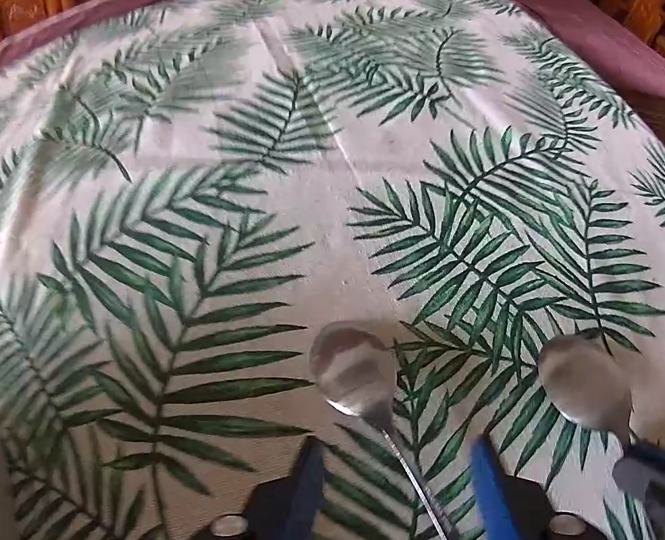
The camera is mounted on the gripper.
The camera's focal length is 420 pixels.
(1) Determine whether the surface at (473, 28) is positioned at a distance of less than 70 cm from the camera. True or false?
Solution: true
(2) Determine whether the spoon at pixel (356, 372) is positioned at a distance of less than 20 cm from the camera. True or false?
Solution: true
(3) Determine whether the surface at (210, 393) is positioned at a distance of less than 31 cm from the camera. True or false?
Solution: true
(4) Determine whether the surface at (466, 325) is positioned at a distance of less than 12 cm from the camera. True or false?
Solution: false
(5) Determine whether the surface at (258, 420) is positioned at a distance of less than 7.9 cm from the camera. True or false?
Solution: false
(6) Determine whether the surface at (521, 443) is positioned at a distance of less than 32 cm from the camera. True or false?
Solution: true
